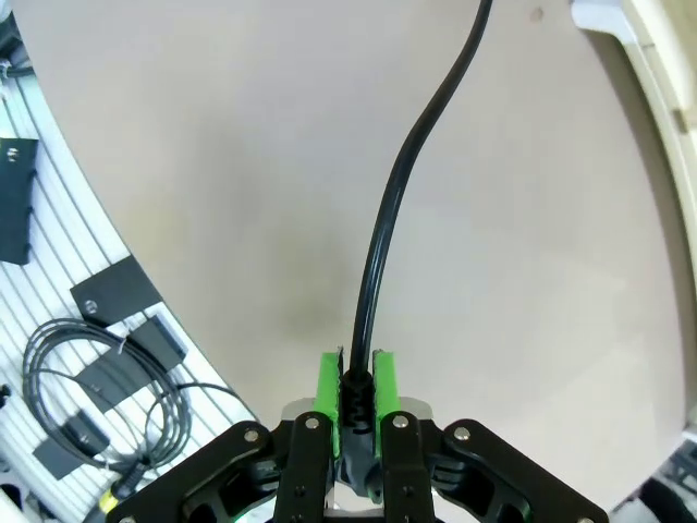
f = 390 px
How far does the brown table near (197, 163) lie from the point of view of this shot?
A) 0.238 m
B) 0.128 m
A
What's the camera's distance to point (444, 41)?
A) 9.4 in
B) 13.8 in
A
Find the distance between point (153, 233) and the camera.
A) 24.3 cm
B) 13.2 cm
A
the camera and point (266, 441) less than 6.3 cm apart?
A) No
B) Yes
A
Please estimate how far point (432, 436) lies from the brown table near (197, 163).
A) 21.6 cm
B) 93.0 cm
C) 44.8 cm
A
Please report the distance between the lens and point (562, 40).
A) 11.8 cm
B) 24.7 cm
B
